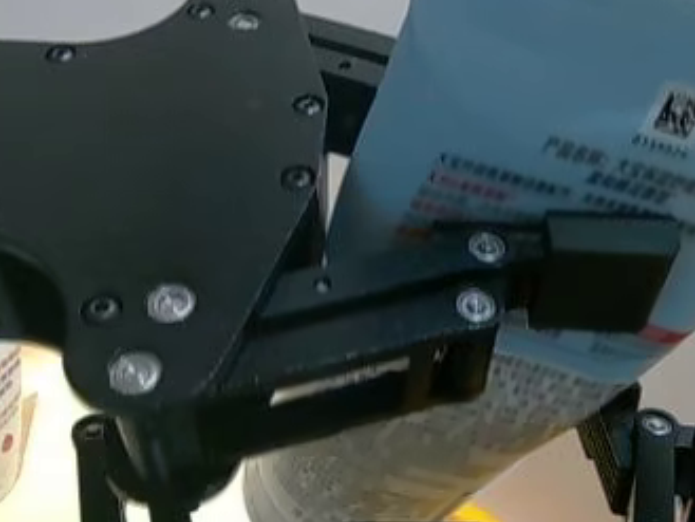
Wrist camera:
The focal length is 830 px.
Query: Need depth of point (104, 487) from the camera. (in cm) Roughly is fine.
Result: I'd say 14 centimeters.
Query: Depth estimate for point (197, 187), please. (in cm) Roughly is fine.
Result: About 11 centimeters from the camera.
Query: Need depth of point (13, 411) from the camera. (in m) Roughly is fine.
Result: It's 0.43 meters away.
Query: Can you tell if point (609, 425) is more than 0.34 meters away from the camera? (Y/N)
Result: N
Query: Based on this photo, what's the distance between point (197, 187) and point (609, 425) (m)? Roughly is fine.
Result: About 0.09 meters apart.
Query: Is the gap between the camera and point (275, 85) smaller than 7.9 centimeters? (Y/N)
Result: N
